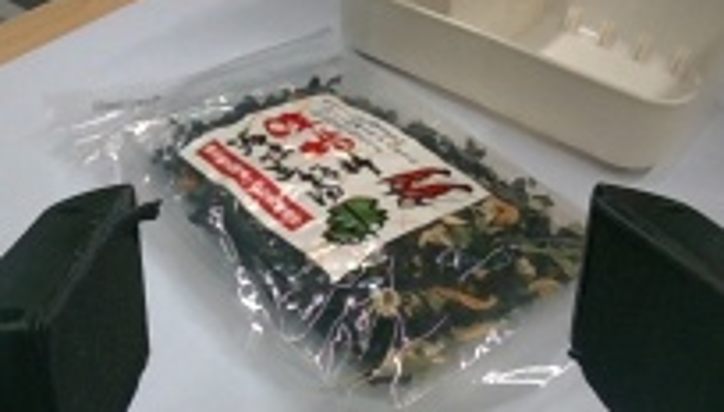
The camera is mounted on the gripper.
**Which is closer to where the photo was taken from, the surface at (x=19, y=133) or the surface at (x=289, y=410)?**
surface at (x=289, y=410)

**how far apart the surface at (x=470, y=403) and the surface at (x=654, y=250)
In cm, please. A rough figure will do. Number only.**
21

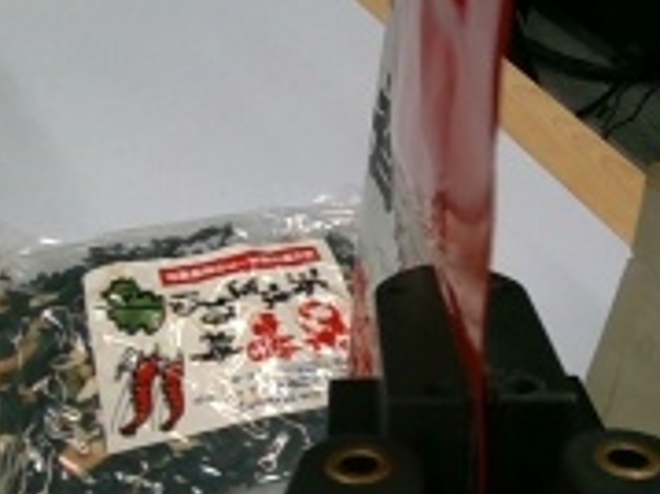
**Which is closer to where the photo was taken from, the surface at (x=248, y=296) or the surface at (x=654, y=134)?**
surface at (x=248, y=296)

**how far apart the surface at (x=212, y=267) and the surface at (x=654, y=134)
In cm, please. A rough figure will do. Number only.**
145

